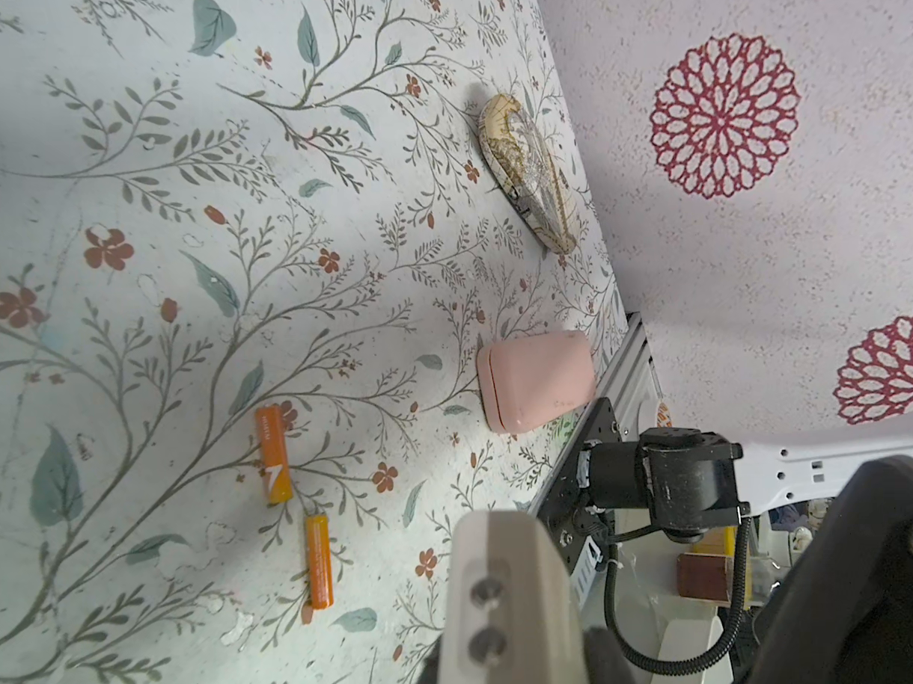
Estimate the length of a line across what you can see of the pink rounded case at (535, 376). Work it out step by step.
True size: about 7.0 cm
Endpoints: (528, 336), (545, 424)
Apparent size = sqrt((545 - 528)^2 + (424 - 336)^2) = 90 px
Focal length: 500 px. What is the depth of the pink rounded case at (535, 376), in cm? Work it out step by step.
Depth = focal length * true size / apparent size = 500 * 7.0 / 90 = 38.9 cm
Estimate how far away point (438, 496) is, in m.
0.341
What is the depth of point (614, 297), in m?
0.678
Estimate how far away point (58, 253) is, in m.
0.185
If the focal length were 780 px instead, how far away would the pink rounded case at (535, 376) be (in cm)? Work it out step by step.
Depth = focal length * true size / apparent size = 780 * 7.0 / 90 = 60.7 cm
